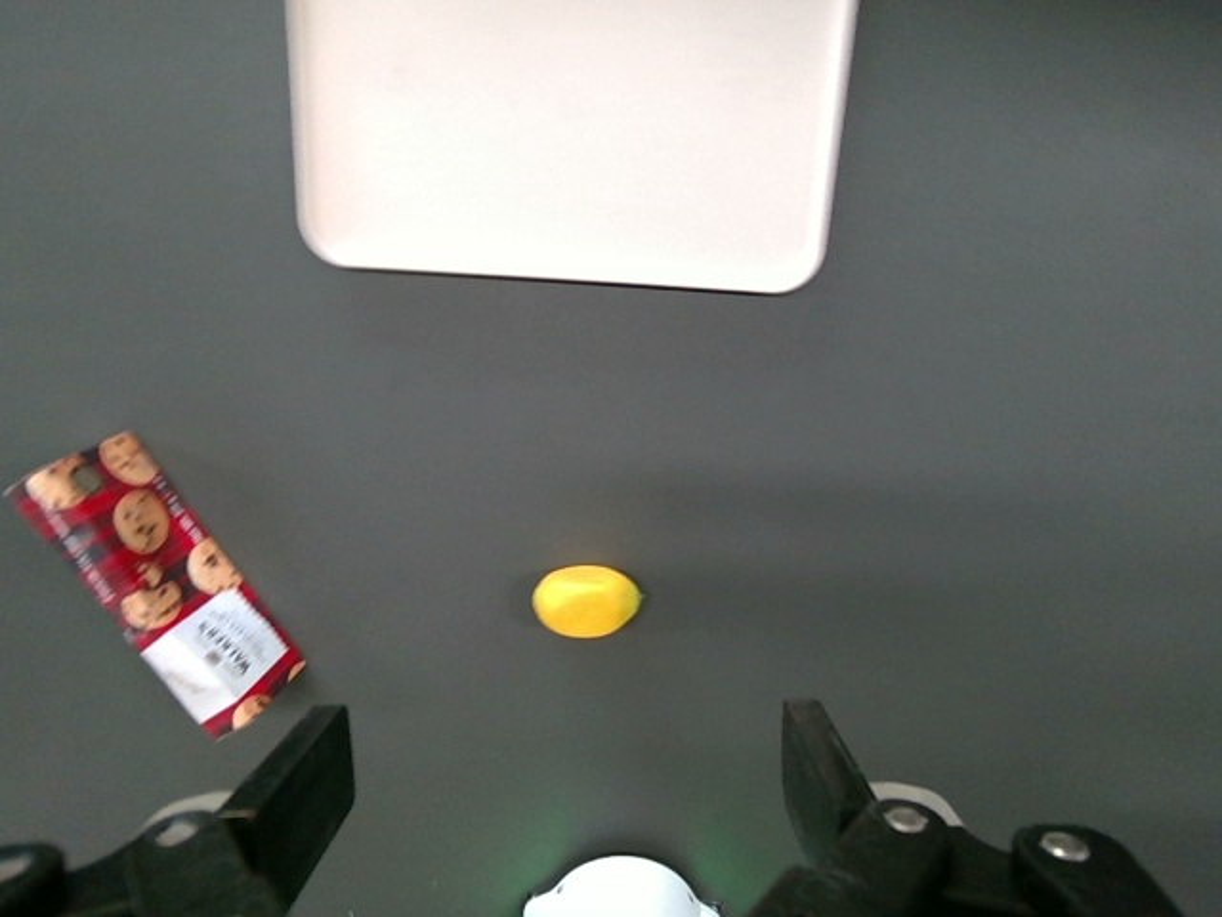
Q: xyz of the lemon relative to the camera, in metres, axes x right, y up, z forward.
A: (-0.021, -0.103, 0.580)
